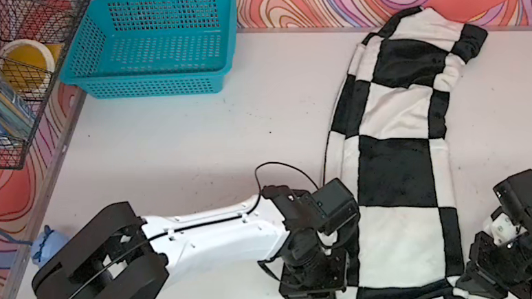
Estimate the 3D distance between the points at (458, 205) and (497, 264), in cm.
22.0
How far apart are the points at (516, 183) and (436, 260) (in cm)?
24.9
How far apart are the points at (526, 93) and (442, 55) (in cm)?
19.8
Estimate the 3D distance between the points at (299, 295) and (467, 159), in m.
0.454
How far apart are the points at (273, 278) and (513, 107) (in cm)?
65.3
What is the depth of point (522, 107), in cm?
108.8
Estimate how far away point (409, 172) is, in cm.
96.8
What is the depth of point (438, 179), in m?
0.969
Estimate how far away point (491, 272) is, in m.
0.718
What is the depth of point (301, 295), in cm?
73.1
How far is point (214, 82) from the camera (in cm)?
105.0
